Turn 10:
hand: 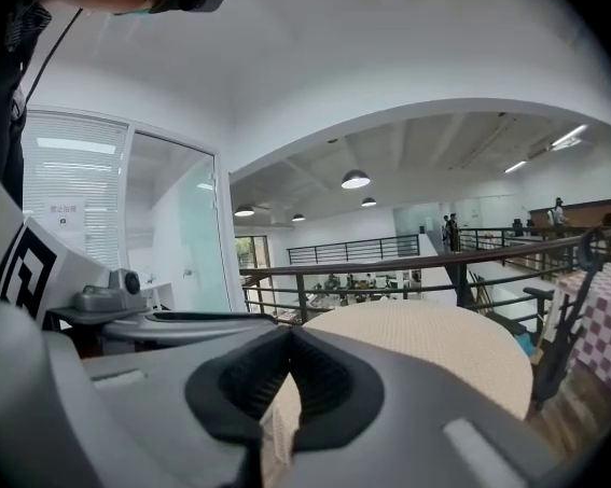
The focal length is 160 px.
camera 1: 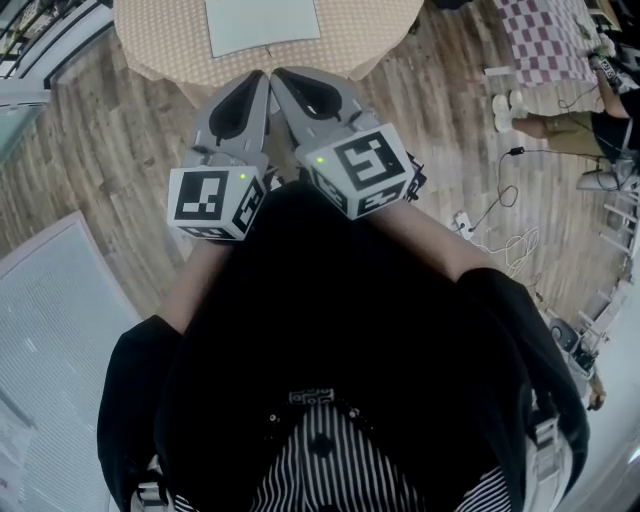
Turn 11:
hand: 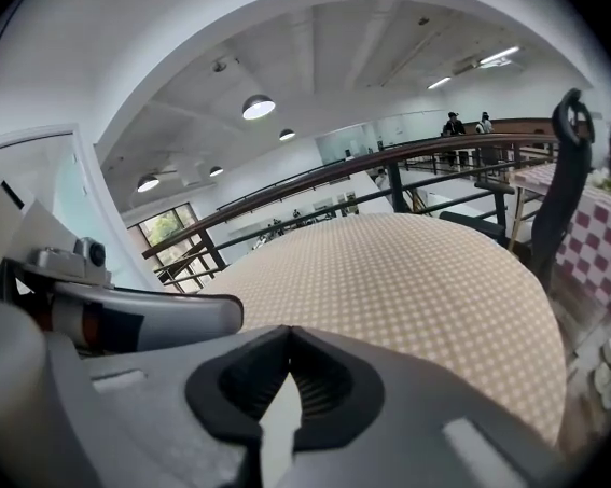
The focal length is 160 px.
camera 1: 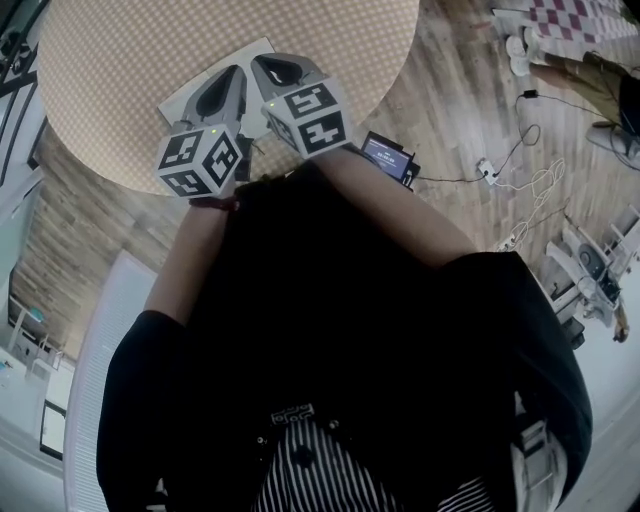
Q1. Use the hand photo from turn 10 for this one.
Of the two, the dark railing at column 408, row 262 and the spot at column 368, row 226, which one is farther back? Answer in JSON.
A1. {"result": "spot at column 368, row 226"}

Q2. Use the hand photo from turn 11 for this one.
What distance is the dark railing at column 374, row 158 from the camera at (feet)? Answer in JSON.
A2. {"result_ft": 2.7}

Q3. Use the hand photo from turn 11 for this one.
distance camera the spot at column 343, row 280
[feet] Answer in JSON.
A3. {"result_ft": 1.3}

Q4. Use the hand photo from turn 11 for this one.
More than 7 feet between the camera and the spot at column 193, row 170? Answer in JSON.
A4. {"result": true}

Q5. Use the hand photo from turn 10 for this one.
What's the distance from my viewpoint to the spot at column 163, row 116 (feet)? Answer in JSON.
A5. {"result_ft": 3.4}

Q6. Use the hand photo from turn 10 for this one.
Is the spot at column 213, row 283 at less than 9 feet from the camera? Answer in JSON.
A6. {"result": true}

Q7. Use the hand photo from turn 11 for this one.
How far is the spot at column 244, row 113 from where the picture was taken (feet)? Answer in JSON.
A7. {"result_ft": 6.7}

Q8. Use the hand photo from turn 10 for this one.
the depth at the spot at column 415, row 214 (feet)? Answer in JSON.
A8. {"result_ft": 22.4}

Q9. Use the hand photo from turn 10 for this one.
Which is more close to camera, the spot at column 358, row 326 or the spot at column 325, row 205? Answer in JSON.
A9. {"result": "spot at column 358, row 326"}

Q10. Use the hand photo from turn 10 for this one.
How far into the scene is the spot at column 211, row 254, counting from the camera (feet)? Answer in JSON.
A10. {"result_ft": 5.4}

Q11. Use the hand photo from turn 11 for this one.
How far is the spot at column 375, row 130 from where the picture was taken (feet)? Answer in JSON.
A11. {"result_ft": 21.6}

